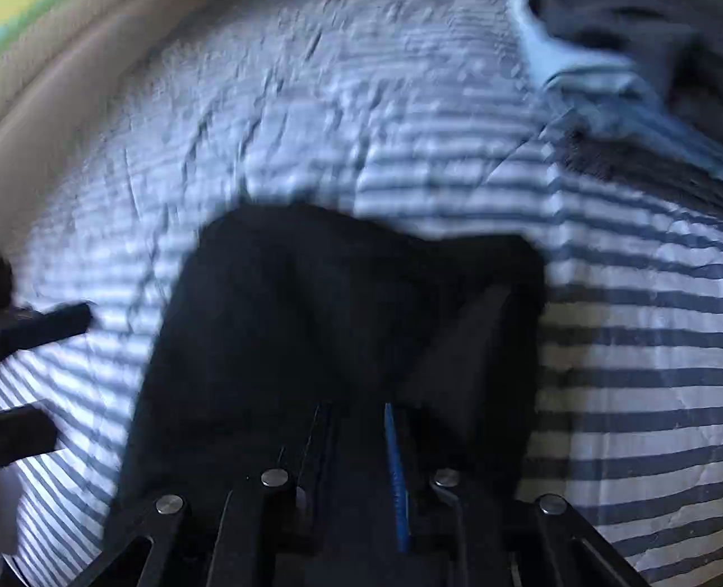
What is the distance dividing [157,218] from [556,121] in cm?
29.3

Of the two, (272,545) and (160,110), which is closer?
(272,545)

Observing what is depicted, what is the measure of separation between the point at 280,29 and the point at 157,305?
36.7cm

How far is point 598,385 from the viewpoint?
0.405 feet

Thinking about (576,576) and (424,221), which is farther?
(424,221)

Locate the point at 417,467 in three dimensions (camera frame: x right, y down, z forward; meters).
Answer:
(0.014, 0.042, 0.076)

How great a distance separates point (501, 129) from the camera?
189 millimetres

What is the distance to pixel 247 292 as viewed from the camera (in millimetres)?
165

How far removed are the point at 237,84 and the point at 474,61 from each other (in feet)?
0.742

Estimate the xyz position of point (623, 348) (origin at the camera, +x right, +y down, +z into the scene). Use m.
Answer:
(0.121, 0.022, 0.126)

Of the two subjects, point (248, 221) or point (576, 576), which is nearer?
point (576, 576)

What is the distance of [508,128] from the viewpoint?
0.616 feet

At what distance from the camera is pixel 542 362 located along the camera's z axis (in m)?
0.135

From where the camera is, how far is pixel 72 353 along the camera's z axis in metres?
0.208

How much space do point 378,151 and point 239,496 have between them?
0.636 feet

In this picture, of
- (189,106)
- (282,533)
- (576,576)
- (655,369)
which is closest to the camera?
(576,576)

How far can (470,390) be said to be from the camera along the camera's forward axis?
0.347 ft

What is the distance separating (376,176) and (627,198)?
0.149 meters

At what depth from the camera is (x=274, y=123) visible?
24.2cm

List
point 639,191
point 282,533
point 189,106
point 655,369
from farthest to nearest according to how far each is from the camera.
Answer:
point 189,106, point 639,191, point 655,369, point 282,533

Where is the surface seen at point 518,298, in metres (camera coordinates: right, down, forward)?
(0.059, 0.001, 0.123)

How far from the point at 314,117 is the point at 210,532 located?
0.824ft

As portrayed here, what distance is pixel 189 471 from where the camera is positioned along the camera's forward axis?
12.9 centimetres
